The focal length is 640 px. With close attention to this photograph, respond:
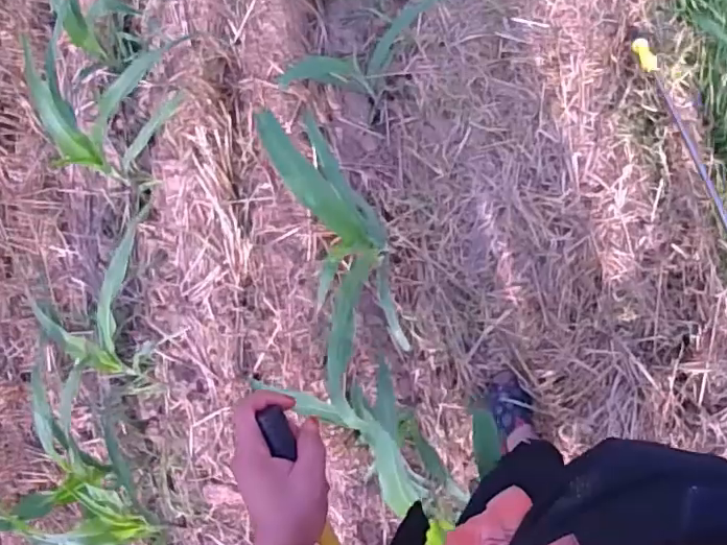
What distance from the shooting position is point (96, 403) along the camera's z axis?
1.361m

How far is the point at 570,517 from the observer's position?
0.356 m

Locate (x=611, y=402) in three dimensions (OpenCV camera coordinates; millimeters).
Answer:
(437, 236, 1071)

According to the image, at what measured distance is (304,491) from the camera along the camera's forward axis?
42.6cm

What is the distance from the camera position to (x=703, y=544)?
0.285 m

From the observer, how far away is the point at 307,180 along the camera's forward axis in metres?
0.891

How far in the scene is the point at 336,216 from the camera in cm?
92.9

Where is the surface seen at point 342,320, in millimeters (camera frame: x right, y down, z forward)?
(-31, 68, 929)

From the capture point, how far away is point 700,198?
1023 mm

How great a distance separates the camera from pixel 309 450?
0.449 meters

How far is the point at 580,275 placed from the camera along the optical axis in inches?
43.73
